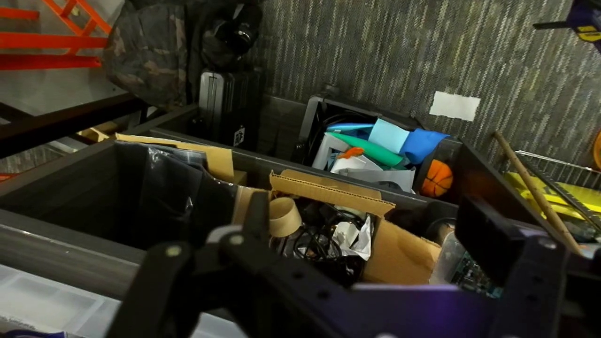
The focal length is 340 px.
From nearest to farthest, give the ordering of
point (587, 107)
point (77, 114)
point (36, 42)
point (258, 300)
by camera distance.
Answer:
point (258, 300) → point (77, 114) → point (36, 42) → point (587, 107)

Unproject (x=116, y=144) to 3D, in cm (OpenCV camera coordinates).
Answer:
(-31.3, -4.2, 58.5)

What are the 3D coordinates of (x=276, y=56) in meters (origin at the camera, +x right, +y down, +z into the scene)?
(-0.092, -0.426, 1.298)

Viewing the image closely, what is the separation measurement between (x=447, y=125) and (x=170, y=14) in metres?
1.002

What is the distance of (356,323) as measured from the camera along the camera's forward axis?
0.072 m

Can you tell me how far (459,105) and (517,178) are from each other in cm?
32.2

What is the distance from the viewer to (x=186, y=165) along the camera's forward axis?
2.010 ft

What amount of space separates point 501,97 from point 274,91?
83.0 centimetres

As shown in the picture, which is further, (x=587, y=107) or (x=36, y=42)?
(x=587, y=107)

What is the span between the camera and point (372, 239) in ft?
2.070

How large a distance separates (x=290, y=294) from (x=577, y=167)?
1572mm

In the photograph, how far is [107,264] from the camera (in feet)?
1.244

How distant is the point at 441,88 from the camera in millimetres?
1247

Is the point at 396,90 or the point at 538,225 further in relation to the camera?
the point at 396,90

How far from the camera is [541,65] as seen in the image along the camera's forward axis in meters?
1.175

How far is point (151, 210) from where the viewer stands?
65.3 centimetres

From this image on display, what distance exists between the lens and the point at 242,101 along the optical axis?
109.0 cm

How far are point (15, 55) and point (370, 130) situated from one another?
3.844 ft

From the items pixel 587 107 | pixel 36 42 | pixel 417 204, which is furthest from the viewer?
pixel 587 107

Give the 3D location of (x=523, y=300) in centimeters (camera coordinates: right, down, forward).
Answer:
(5.3, 3.1, 8.2)

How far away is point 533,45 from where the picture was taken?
115.8 centimetres

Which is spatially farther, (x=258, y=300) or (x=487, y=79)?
(x=487, y=79)

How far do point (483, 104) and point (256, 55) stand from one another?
85.8 centimetres
